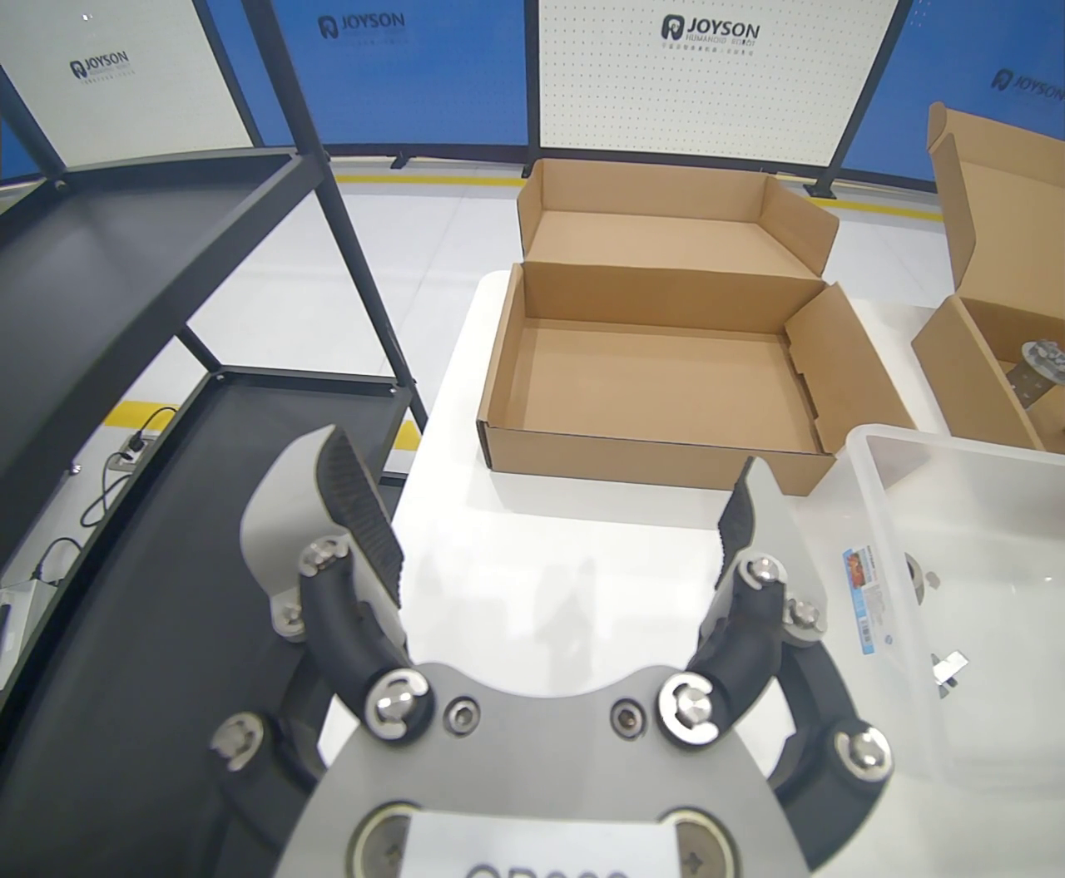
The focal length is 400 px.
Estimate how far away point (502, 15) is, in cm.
142.2
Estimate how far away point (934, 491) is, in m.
0.277
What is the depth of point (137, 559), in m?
0.532
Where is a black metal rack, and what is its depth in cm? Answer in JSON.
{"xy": [156, 638], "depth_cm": 47.3}
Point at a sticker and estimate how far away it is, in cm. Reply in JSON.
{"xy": [874, 614], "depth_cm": 21.3}
